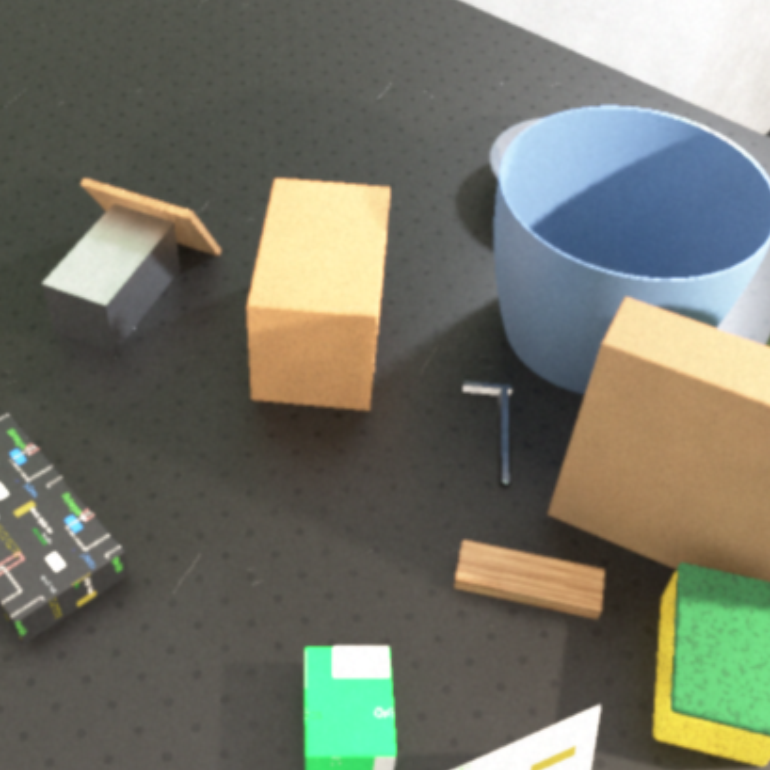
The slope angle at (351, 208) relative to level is 0°.
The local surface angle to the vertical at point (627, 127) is 2°.
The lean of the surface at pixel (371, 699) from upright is 90°.
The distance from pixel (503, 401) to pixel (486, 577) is 5.3 in.
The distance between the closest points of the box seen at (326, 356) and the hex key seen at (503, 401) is 2.4 in.
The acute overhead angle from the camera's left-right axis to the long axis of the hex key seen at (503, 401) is 86°.
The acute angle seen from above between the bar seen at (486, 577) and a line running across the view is 11°.
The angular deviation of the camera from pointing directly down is 41°.
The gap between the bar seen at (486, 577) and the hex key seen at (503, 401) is 1.9 in.
